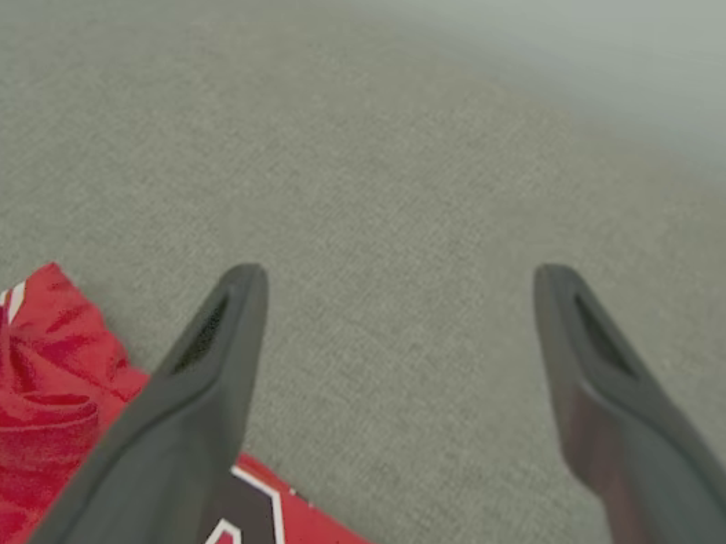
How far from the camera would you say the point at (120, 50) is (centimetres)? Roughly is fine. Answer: around 43 cm
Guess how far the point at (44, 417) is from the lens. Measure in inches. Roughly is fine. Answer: around 9 in
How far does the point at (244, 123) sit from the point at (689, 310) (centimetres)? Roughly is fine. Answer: around 26 cm
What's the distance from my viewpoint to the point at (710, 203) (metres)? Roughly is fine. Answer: around 0.38 m
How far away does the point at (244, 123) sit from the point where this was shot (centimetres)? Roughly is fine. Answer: around 39 cm
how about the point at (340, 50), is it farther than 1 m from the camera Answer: no
